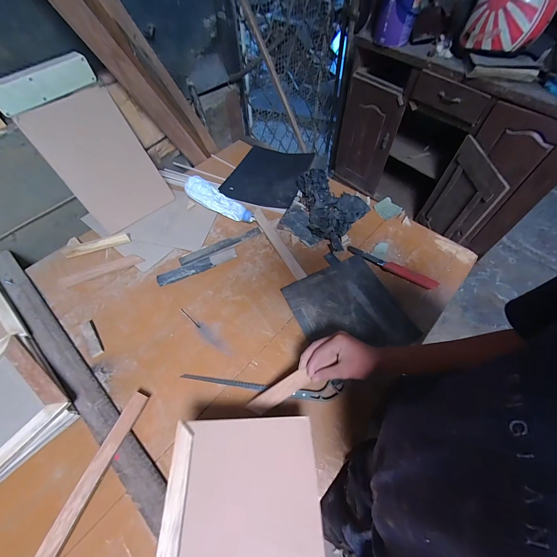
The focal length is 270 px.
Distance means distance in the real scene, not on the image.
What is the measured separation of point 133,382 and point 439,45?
154.2 cm

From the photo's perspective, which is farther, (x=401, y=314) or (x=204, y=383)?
(x=401, y=314)

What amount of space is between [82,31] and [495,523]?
93.1cm

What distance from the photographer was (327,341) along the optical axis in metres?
0.481

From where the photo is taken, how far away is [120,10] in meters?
0.578

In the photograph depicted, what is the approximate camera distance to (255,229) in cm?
74.3

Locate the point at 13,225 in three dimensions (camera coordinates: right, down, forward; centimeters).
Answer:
(-67.2, -13.4, 68.6)

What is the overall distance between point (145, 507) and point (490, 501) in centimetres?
49.4

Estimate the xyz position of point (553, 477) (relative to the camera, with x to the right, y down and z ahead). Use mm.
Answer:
(148, 108, 146)

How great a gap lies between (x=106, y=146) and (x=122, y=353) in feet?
1.670

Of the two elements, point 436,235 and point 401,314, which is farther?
point 436,235

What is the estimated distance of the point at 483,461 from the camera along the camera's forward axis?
0.182 metres

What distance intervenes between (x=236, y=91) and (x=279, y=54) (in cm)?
35.3

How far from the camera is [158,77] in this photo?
2.306 feet

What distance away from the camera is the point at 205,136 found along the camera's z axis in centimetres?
91.1

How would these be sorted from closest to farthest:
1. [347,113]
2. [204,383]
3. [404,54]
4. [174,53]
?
1. [204,383]
2. [174,53]
3. [404,54]
4. [347,113]

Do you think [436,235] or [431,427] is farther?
[436,235]

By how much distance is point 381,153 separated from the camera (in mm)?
1454

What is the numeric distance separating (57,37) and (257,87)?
80.7cm

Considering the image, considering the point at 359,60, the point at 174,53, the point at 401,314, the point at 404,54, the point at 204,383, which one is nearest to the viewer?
the point at 204,383

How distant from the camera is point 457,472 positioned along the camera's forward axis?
0.637ft

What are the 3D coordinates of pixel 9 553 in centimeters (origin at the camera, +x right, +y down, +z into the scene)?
(-41.9, 42.7, 42.1)

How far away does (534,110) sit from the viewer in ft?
2.968
